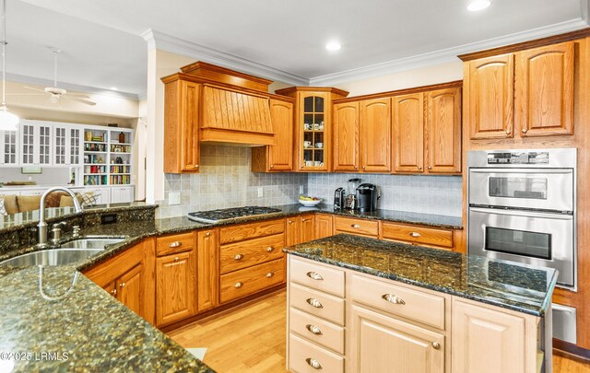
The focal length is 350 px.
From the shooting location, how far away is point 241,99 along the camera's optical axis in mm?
3686

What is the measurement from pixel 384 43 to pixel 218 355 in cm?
325

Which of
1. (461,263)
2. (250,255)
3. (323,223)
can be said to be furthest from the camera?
(323,223)

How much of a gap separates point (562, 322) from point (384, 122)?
2.43 meters

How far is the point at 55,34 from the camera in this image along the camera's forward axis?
3648 millimetres

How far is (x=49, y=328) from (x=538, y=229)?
3.14 metres

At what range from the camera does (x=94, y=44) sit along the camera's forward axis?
3.96 metres

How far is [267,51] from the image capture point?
3752 mm

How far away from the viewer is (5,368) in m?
0.79

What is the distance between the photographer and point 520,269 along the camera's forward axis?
1.72 metres

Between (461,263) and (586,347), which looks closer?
(461,263)

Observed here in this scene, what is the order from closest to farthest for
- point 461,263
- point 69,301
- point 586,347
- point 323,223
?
1. point 69,301
2. point 461,263
3. point 586,347
4. point 323,223

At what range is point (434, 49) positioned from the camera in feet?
12.1

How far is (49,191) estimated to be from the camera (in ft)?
7.15

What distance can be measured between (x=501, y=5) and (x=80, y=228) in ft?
12.4

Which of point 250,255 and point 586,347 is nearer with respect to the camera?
point 586,347

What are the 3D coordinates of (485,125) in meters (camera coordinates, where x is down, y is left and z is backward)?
(-0.52, -1.64, -2.97)

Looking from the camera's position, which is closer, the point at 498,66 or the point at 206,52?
the point at 498,66

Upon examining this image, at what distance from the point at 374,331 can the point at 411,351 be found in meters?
0.20

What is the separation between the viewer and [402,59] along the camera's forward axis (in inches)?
158

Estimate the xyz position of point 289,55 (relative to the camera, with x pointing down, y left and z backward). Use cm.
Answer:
(-148, 7, -391)

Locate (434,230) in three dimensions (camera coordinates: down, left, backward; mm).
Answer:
(428, -1351, -3344)

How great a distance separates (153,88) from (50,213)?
4.71 feet
